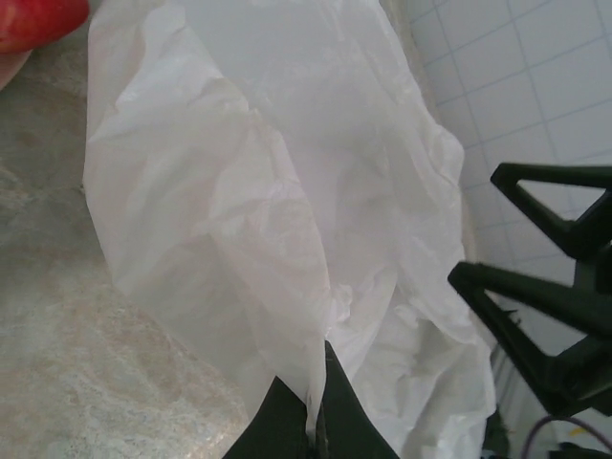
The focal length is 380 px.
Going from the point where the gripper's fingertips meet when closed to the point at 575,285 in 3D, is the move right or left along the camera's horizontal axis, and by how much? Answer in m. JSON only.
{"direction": "right", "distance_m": 0.158}

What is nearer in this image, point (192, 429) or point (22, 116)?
point (22, 116)

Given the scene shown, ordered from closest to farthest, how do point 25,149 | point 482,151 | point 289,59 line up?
point 25,149 → point 289,59 → point 482,151

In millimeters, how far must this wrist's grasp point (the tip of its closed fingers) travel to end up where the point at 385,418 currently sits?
240

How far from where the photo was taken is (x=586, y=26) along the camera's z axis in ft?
1.541

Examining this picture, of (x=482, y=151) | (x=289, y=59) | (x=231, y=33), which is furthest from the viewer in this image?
(x=482, y=151)

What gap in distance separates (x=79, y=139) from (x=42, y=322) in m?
0.087

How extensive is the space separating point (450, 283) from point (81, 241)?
0.175m

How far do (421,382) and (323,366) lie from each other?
288 mm

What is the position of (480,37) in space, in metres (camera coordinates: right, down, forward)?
(0.255, -0.281, 0.539)

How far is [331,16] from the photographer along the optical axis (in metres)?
0.274

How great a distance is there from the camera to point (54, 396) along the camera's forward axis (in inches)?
6.06

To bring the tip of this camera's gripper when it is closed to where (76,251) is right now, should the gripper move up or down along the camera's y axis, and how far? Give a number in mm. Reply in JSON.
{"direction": "up", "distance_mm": 23}

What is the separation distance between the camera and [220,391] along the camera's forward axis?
0.684ft

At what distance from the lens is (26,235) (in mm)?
158

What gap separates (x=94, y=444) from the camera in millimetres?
160

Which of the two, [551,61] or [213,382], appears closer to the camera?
[213,382]

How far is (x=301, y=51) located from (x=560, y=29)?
0.423 meters

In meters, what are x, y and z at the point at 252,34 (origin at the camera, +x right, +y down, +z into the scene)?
(-0.034, -0.127, 0.241)

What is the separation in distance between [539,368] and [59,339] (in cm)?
21.2

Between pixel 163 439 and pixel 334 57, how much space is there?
0.267m

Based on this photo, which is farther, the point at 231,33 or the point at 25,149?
the point at 231,33

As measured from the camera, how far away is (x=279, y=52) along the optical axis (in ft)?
0.844

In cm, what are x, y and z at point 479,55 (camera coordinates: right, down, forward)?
(25.7, -25.8, 54.6)

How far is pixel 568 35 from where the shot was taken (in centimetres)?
48.2

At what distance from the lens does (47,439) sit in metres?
0.150

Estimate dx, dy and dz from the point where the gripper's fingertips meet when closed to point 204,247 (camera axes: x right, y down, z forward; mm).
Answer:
(-32, -28, 19)
